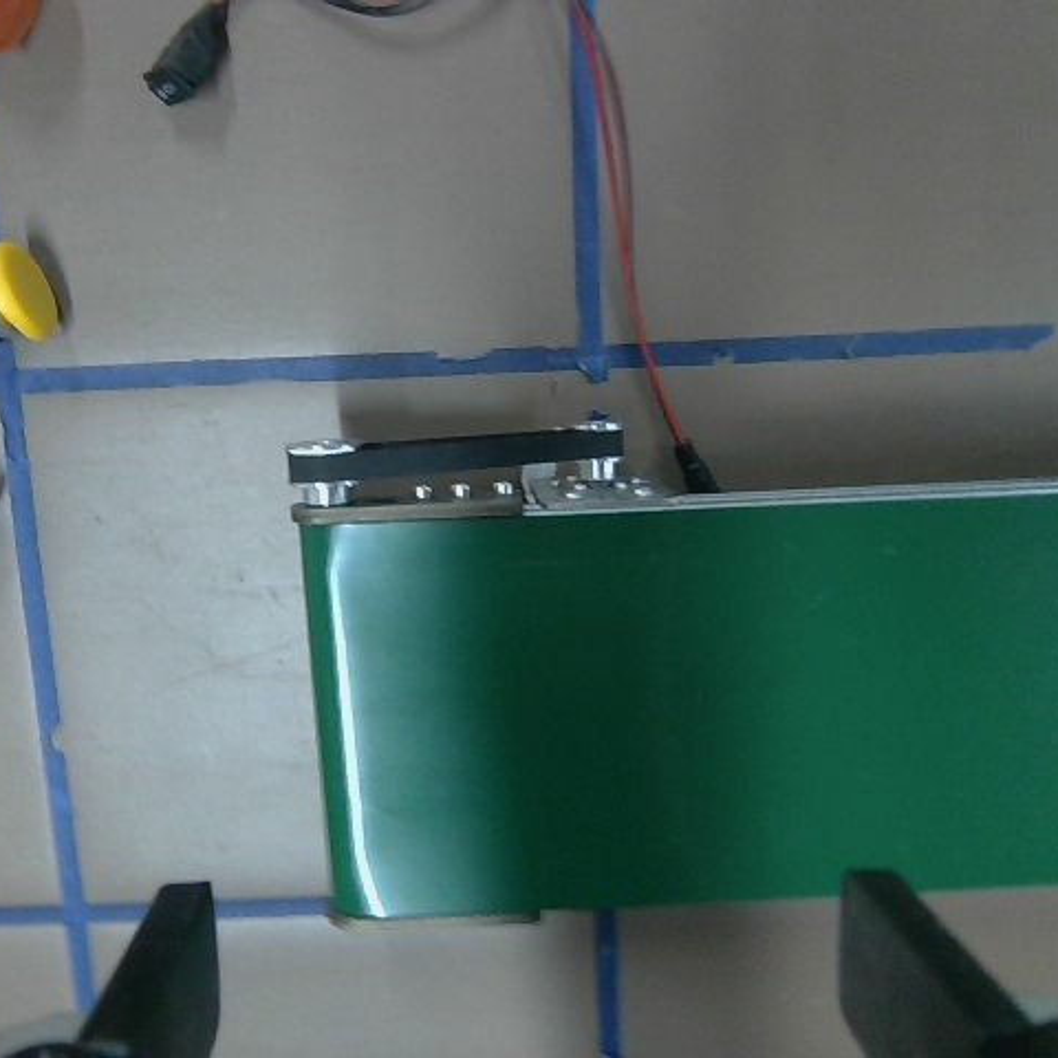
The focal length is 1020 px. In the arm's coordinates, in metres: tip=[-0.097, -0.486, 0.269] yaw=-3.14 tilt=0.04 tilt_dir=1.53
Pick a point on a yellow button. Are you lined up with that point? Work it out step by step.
Yellow button: at (16, 285)
Going straight down, the gripper lands at: (480, 604)
Error right in the image ≈ -0.174 m
Error up in the image ≈ 0.118 m
Image right, in the arm's axes = (cos(yaw), sin(yaw)) = (cos(-3.14), sin(-3.14)) = (-1.000, -0.002)
Image up, in the arm's axes = (-sin(yaw), cos(yaw)) = (0.002, -1.000)
Move = error right × image right + error up × image up = -0.174 × (-1.000, -0.002) + 0.118 × (0.002, -1.000) = (0.174, -0.118) m
New position = tip + move = (-0.097, -0.486) + (0.174, -0.118) = (0.077, -0.604) m
Distance to move = √(0.174² + (-0.118)²) = 0.210 m
Lined up (within 0.02 m)? 0.210 ≥ 0.02, so no
